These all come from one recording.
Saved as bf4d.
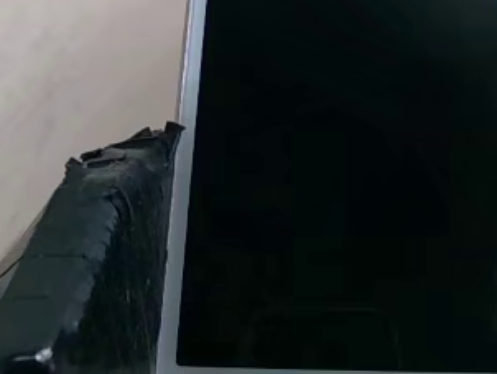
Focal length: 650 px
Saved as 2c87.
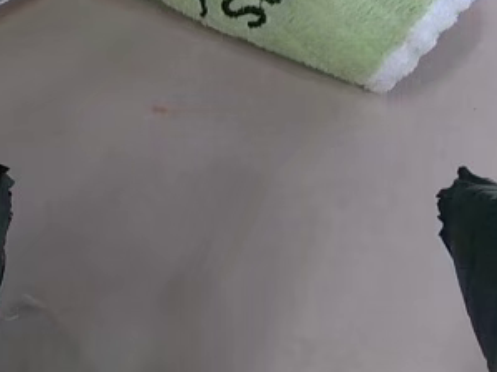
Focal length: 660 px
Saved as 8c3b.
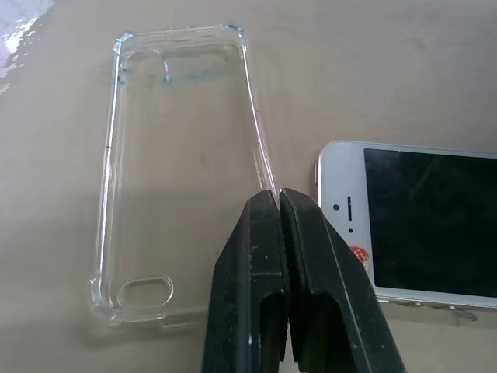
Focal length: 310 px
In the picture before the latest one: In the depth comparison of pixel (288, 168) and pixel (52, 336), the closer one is pixel (52, 336).
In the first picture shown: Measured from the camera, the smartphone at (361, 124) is 10 centimetres away.
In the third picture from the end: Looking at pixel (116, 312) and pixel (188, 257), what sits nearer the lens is pixel (116, 312).
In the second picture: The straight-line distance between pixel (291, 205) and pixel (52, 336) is 7 centimetres.
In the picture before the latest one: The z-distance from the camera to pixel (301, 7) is 20 centimetres.
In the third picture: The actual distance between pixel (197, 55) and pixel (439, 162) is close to 11 centimetres.
